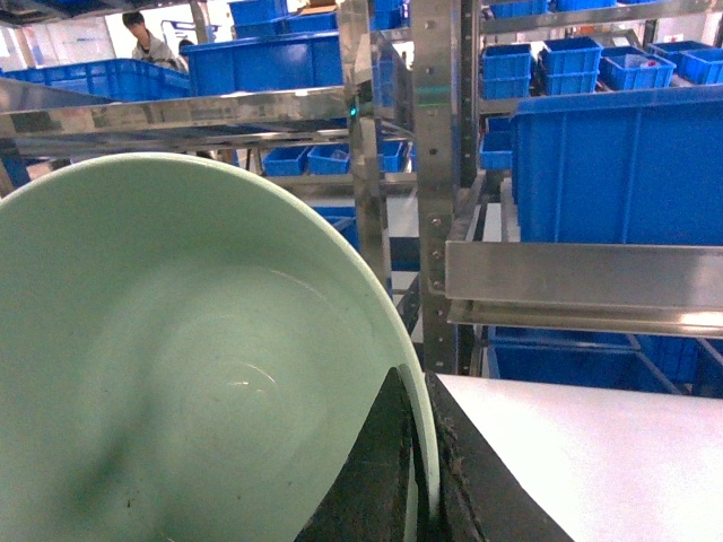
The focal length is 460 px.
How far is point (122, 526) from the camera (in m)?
0.13
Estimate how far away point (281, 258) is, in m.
0.11
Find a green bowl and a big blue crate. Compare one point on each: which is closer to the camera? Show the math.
Green bowl: pixel (201, 343), depth: about 12.8 cm
Big blue crate: pixel (601, 158), depth: about 46.8 cm
Comparison: 12.8 < 46.8
Answer: green bowl
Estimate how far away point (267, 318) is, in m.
0.12
